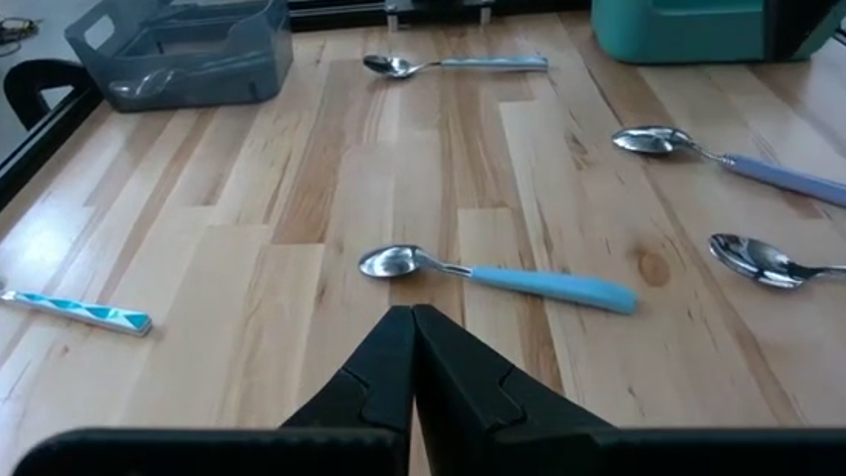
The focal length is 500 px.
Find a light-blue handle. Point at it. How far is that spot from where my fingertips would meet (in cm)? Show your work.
Where the fingertips would meet: at (416, 329), depth: about 11.0 cm
Light-blue handle: at (587, 290), depth: about 27.1 cm
Forward = object depth - fingertip depth = 27.1 - 11.0 = 16.1 cm
Right of the fingertips: about 10.8 cm
Down from the fingertips: about 0.8 cm
Straight-line distance = sqrt(forward^2 + right^2 + down^2) = sqrt(16.1^2 + 10.8^2 + 0.8^2) = 19.4 cm
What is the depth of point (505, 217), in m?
0.333
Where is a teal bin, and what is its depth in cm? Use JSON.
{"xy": [710, 31], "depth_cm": 42.1}
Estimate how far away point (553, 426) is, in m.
0.058
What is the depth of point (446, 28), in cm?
57.4
